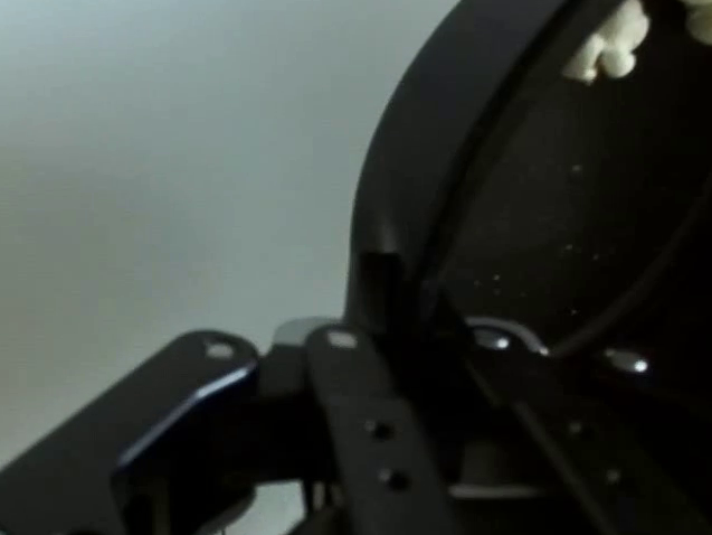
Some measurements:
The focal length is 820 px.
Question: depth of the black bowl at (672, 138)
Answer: Looks like 21.5 centimetres.

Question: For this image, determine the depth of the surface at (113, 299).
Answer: Its depth is about 27.2 centimetres.

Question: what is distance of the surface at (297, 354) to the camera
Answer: The depth is 12.7 centimetres.

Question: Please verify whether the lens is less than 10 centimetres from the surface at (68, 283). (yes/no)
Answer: No

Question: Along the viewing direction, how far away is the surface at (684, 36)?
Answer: About 19.7 centimetres.

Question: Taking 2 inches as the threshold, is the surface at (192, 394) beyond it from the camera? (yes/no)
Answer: Yes

